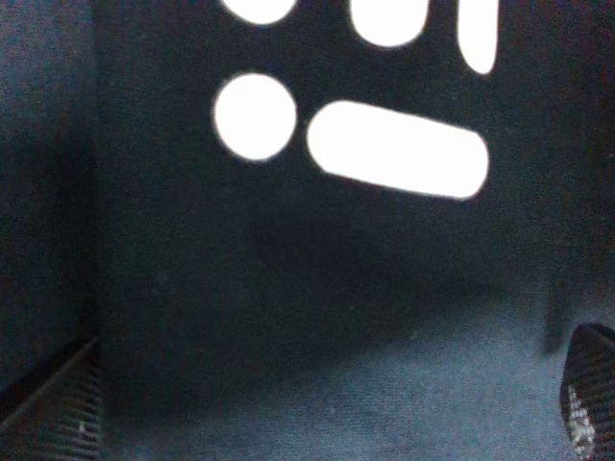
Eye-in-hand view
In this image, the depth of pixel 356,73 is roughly 0.116 m.
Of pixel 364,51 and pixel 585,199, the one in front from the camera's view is pixel 364,51.
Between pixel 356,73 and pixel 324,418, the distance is 0.075 m.
